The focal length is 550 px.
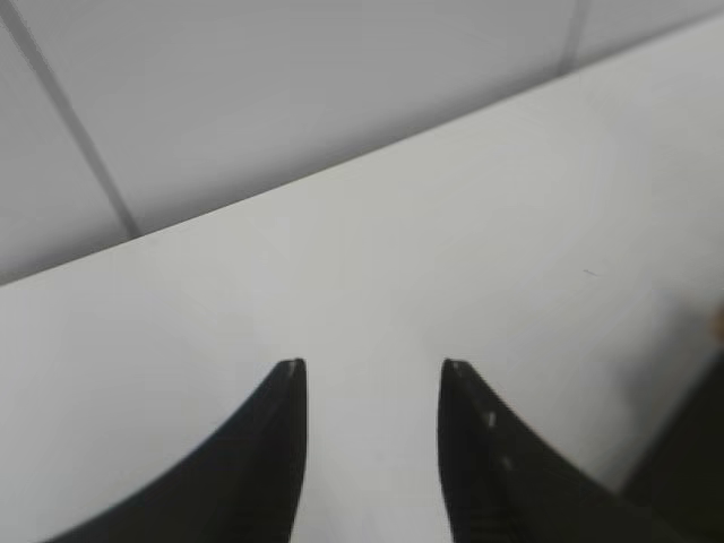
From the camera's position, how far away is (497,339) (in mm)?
311

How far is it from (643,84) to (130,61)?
15.91 inches

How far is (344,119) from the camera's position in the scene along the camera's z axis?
1.379 ft

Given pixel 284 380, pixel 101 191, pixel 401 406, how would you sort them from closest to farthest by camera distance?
pixel 284 380, pixel 401 406, pixel 101 191

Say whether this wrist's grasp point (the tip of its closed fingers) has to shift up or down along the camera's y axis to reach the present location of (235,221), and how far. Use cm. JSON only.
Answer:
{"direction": "up", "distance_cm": 5.2}

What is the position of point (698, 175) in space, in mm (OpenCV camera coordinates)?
(245, -56, 409)

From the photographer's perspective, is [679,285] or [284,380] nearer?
[284,380]

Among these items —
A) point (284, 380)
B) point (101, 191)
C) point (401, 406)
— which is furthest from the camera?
point (101, 191)

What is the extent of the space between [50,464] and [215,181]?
0.694ft

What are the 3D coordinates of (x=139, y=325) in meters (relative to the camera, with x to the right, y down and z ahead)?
(-0.120, 0.039, 0.303)

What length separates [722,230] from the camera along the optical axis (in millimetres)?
377

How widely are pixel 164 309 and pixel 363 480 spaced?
0.469ft

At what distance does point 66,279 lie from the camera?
0.32m

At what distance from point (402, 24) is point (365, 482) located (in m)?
0.30

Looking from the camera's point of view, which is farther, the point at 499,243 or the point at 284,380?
the point at 499,243

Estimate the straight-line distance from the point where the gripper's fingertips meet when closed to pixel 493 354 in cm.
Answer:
19.8

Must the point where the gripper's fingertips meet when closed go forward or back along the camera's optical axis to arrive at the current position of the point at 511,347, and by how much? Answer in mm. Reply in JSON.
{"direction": "forward", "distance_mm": 188}

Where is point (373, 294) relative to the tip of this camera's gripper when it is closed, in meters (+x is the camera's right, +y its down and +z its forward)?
(0.005, -0.007, 0.204)

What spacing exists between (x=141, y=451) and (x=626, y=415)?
0.788 feet

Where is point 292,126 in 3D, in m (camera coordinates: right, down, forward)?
(-0.050, -0.091, 0.401)

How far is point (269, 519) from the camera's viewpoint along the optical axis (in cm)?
8.4

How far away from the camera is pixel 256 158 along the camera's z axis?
0.41 m

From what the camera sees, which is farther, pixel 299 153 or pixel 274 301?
pixel 299 153

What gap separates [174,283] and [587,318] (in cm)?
24.0

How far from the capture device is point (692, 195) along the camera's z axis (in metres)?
0.40

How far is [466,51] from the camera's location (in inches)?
17.09

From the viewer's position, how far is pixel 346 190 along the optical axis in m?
0.38
